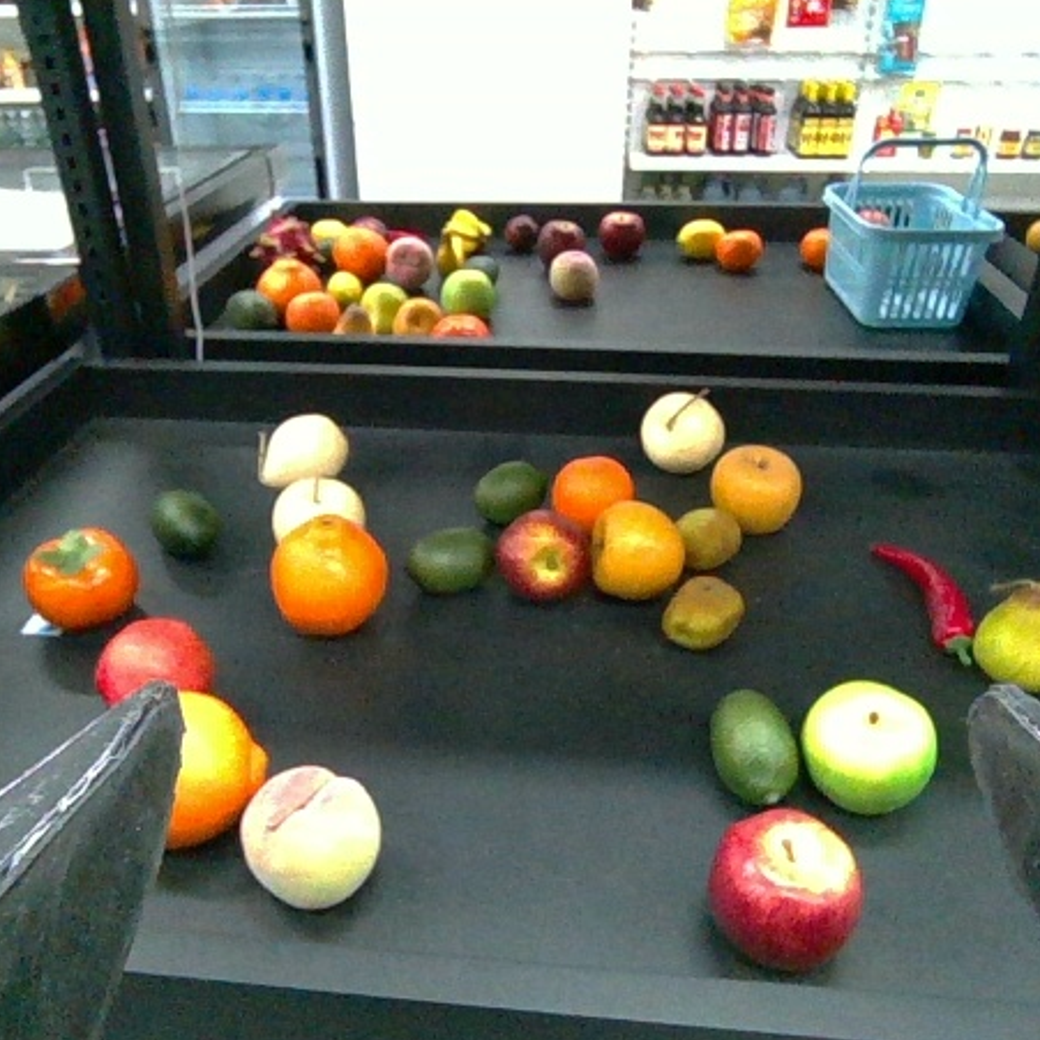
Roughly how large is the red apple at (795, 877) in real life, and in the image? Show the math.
Real size ≈ 8.1 cm
Opposite edges: (732, 941), (838, 835)
Size in pixels = √((838 − 732)² + (941 − 835)²) = 150 px
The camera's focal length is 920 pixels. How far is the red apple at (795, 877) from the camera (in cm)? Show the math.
Depth = focal length × real size ÷ size in pixels = 920 × 8.1 ÷ 150 = 49.7 cm
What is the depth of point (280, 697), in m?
0.71
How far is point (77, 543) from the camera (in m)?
0.76
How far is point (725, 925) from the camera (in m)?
0.49
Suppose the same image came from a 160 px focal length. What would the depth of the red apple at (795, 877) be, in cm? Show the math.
Depth = focal length × real size ÷ size in pixels = 160 × 8.1 ÷ 150 = 8.6 cm
